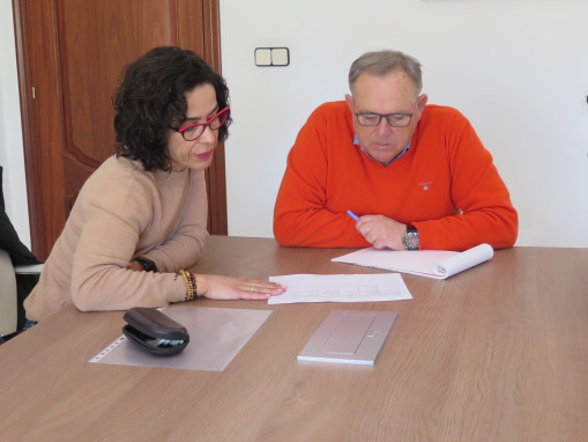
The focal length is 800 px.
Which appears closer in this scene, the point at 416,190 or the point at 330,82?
the point at 416,190

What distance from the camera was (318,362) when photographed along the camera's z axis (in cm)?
126

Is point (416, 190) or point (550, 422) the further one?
point (416, 190)

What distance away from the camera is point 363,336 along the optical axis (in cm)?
137

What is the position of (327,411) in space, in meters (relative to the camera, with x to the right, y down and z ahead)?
(0.05, 0.26, 1.09)

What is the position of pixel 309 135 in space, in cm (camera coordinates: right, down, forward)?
(5, -25, 238)

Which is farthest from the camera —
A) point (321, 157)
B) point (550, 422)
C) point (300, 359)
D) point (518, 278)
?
point (321, 157)

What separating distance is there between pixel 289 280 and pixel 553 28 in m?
2.16

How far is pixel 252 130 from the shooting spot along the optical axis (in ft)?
12.3

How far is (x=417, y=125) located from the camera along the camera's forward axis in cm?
239

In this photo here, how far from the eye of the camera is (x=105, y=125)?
3.94 metres

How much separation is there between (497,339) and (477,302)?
0.23 metres

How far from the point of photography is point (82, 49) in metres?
3.90

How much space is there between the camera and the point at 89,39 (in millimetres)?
3883

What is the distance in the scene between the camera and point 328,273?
1826 mm

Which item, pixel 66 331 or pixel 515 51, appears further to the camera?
pixel 515 51

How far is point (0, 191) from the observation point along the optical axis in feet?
8.00

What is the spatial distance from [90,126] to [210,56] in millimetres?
714

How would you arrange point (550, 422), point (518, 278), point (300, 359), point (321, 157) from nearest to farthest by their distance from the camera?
point (550, 422), point (300, 359), point (518, 278), point (321, 157)

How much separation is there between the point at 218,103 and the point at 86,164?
221 centimetres

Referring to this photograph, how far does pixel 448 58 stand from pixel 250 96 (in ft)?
3.05

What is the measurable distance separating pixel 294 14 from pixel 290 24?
49mm

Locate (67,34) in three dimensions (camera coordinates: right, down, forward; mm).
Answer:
(-1090, -902, 3915)
